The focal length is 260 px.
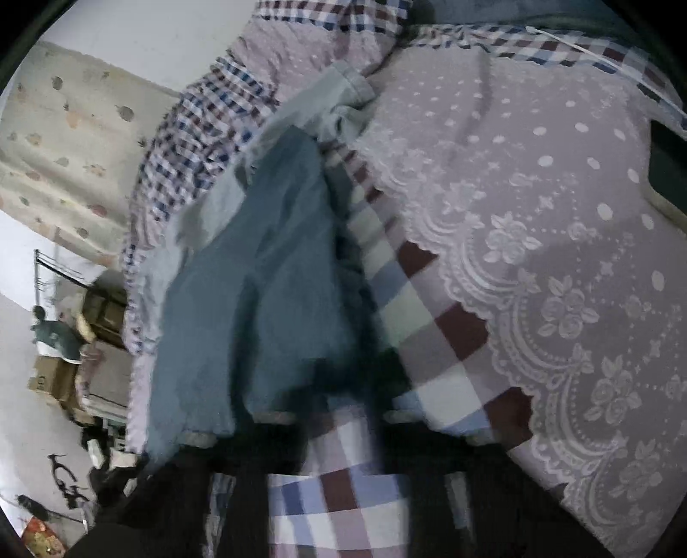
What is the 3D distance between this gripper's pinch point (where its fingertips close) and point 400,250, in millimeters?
76

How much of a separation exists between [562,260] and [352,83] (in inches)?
14.00

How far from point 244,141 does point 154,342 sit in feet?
1.928

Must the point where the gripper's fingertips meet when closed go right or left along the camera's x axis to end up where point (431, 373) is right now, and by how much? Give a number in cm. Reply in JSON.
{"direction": "right", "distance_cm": 4.1}

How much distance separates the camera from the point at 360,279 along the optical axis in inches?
6.40

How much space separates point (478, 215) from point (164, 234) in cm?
80.0

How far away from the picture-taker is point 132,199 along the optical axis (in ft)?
2.372

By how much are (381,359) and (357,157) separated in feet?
0.724

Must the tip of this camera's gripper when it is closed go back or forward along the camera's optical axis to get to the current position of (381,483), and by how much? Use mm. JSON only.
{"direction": "back", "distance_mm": 24}

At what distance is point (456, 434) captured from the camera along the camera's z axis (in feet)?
0.303

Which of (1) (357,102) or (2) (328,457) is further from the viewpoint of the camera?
(1) (357,102)

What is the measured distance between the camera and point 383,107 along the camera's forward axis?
0.262m

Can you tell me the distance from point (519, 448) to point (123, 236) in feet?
5.679

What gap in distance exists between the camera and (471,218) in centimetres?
11.9

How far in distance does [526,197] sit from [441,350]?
0.282 feet

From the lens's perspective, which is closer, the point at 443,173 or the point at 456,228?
the point at 456,228

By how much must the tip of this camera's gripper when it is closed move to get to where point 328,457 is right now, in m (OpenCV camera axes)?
(-0.007, 0.055, 0.003)

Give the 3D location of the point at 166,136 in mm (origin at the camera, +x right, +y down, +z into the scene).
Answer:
(-567, -534, 610)

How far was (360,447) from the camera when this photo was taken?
0.397 ft

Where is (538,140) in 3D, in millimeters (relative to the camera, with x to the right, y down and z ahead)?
(115, -91, 99)

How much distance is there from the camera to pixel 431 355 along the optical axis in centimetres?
11.5

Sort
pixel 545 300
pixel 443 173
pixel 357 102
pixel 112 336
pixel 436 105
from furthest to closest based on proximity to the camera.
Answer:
pixel 112 336, pixel 357 102, pixel 436 105, pixel 443 173, pixel 545 300

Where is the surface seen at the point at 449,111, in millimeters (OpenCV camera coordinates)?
(102, -172, 183)

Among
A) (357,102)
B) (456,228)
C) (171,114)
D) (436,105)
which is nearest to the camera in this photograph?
(456,228)

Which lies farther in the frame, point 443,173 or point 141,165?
point 141,165

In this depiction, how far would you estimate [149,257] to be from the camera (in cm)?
67.7

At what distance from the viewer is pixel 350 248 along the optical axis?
184mm
